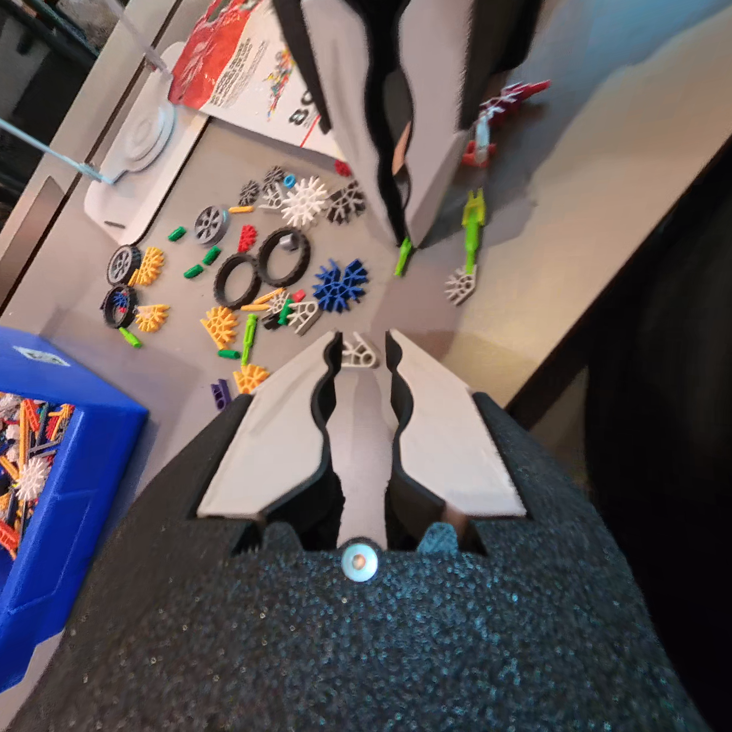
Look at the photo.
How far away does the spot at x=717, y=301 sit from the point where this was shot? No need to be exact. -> 0.12m
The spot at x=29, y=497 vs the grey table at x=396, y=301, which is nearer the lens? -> the grey table at x=396, y=301
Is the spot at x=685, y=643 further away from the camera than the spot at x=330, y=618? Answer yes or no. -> yes
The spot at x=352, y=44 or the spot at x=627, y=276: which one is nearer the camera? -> the spot at x=352, y=44
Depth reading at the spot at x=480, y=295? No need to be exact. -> 0.16m
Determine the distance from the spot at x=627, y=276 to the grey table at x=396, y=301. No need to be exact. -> 0.11m
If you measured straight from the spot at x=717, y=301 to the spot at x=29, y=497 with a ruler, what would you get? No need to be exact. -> 0.49m
